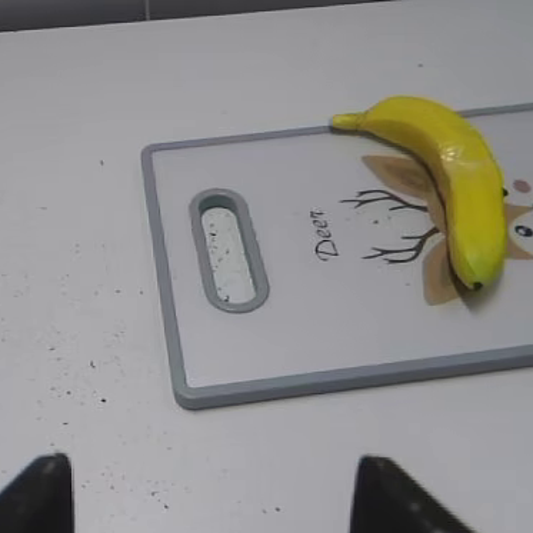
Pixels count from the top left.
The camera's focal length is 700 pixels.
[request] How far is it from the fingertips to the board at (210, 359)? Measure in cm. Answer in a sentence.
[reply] The distance from the fingertips to the board at (210, 359) is 27.0 cm.
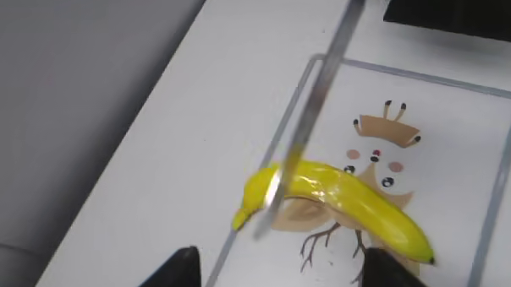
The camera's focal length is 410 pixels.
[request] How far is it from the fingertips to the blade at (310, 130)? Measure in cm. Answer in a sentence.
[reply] The distance from the fingertips to the blade at (310, 130) is 30.6 cm.
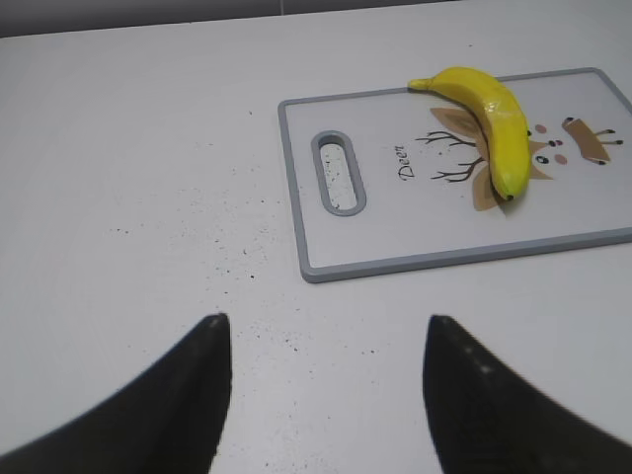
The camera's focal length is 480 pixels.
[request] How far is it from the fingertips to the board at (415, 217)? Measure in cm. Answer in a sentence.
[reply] The distance from the fingertips to the board at (415, 217) is 30.0 cm.
